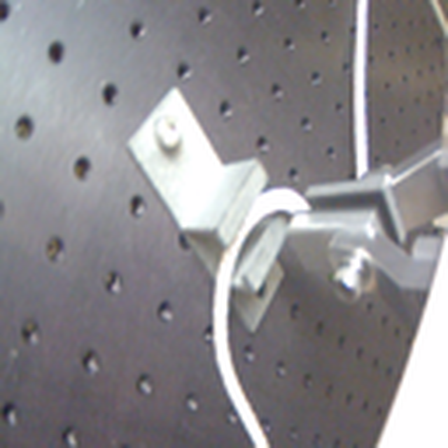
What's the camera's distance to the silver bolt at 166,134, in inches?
5.6
